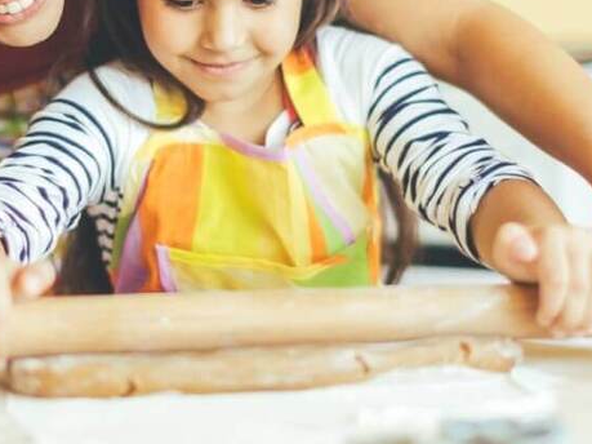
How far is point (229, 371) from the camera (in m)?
0.92
